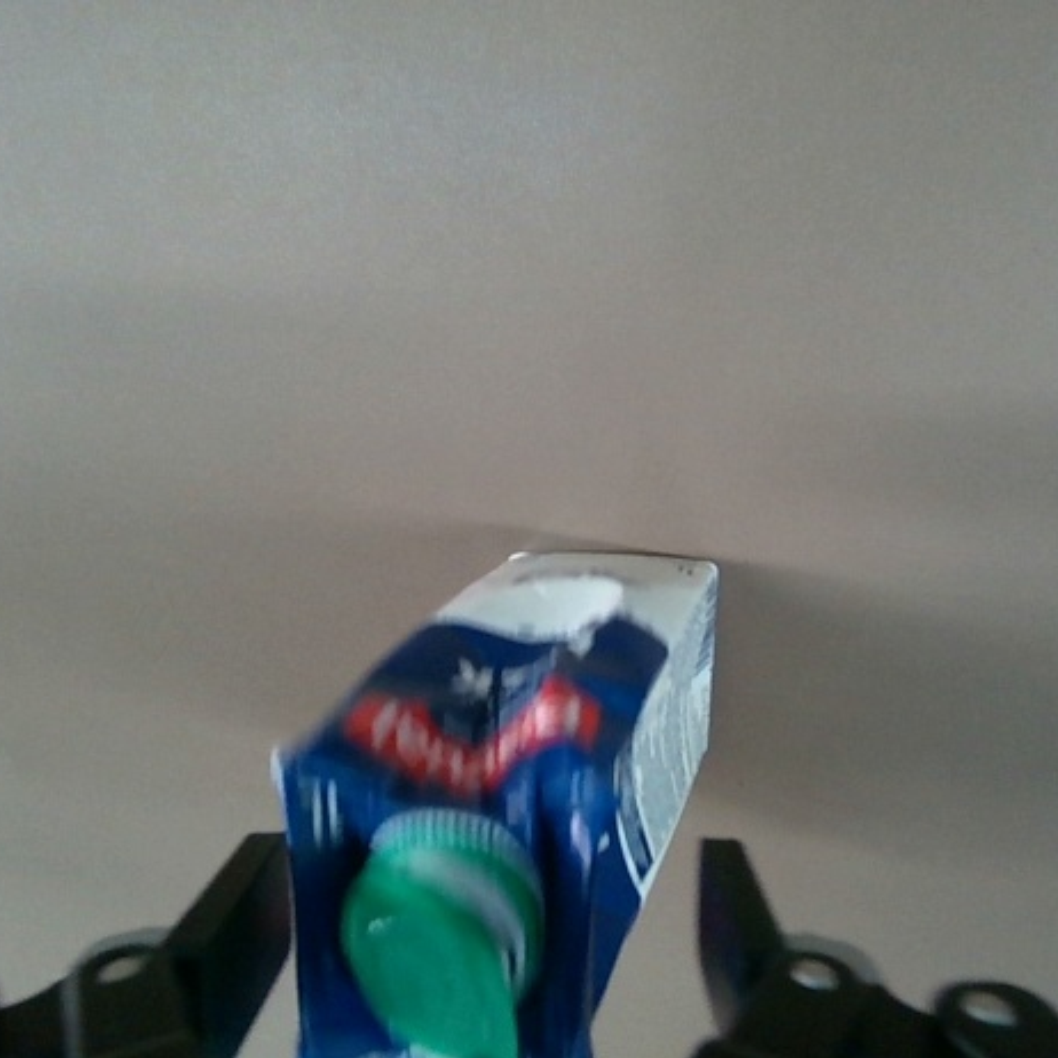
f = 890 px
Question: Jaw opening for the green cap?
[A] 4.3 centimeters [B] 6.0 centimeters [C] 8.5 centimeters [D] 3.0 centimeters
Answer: D

